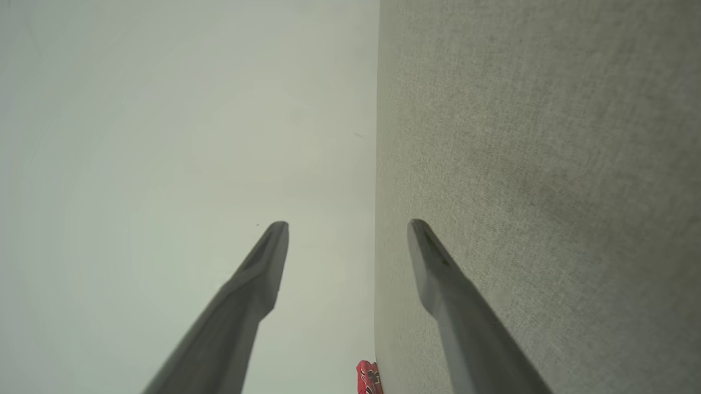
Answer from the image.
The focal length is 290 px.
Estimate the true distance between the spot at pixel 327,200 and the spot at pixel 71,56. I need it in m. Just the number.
0.504

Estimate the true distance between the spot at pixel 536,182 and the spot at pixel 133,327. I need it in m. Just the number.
0.961

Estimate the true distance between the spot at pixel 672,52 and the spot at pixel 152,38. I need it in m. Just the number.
0.630

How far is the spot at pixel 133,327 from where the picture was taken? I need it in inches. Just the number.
29.0

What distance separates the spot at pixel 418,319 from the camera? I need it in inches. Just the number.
12.3

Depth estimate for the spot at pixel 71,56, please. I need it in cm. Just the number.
47.9

